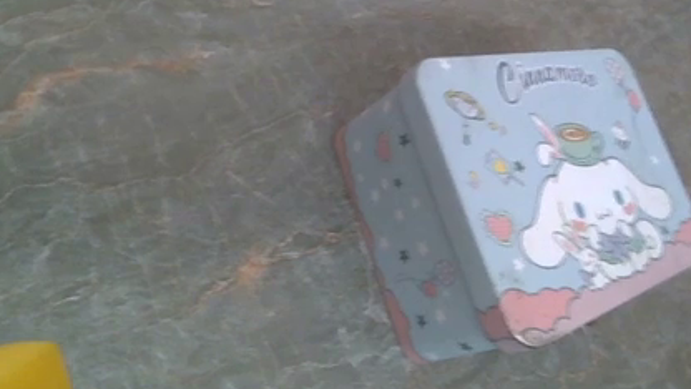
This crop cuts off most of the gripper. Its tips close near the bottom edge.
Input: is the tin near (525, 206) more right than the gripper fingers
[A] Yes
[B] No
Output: [A] Yes
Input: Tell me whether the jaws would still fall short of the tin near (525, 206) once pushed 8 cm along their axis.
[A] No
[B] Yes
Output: [B] Yes
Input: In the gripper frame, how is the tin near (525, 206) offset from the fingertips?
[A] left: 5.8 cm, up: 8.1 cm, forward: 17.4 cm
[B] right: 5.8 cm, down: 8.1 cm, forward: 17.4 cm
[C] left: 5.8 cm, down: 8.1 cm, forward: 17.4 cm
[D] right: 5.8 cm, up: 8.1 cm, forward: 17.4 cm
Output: [B] right: 5.8 cm, down: 8.1 cm, forward: 17.4 cm
